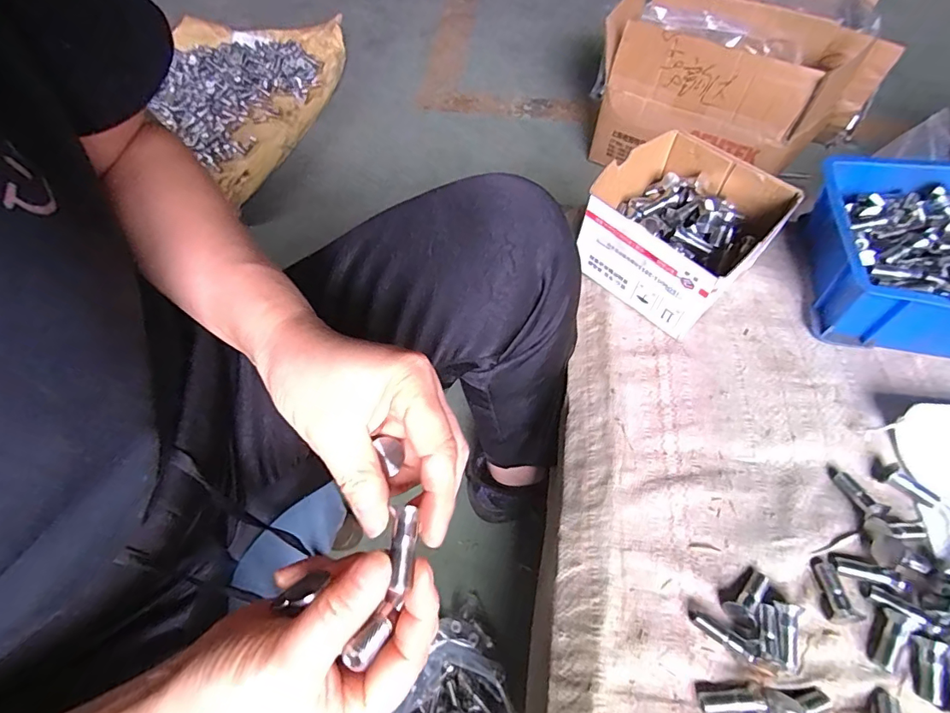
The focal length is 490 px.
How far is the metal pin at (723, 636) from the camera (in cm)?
30.6
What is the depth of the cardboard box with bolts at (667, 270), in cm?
45.3
